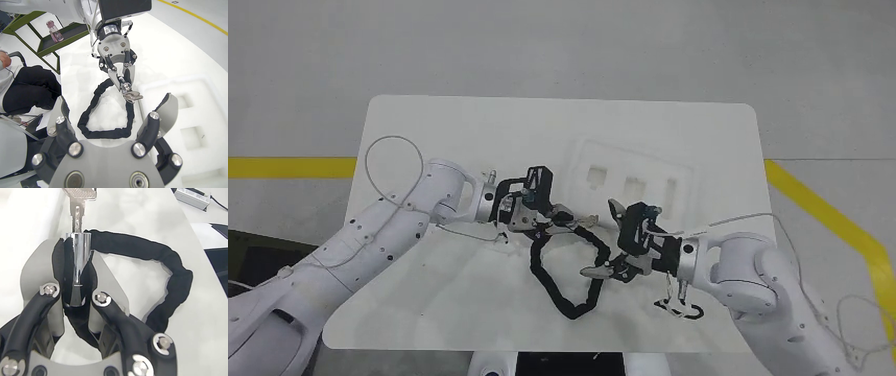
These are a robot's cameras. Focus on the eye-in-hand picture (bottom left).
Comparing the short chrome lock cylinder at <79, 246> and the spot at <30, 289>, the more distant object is the short chrome lock cylinder at <79, 246>.
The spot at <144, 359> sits 7.0 cm from the camera.
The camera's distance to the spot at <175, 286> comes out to 25.9 cm.
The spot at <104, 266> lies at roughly 10.7 cm from the camera.
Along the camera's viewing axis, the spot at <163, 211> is 33.7 cm out.
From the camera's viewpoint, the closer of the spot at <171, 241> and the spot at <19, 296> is the spot at <19, 296>.
